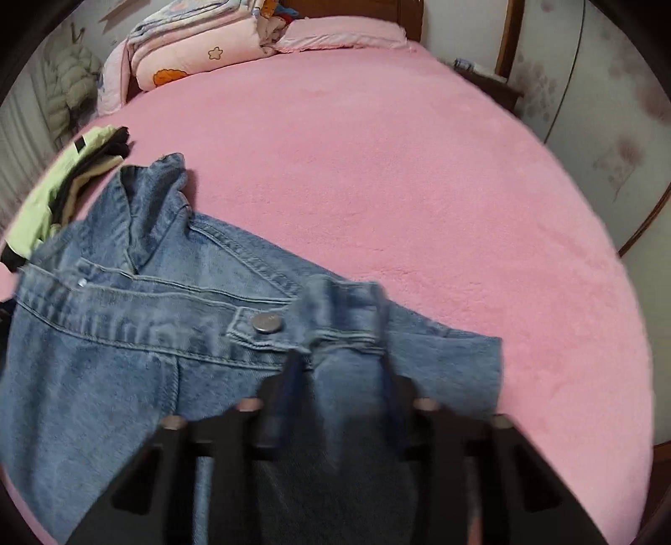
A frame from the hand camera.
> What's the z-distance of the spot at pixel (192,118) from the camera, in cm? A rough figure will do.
about 33 centimetres
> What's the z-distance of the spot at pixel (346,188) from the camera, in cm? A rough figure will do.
about 19 centimetres
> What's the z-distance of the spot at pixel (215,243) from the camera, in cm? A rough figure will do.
about 16 centimetres
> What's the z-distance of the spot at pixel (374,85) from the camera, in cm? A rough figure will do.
about 37 centimetres
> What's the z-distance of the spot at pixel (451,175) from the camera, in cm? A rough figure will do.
about 21 centimetres
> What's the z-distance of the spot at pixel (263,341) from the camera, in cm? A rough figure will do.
about 11 centimetres
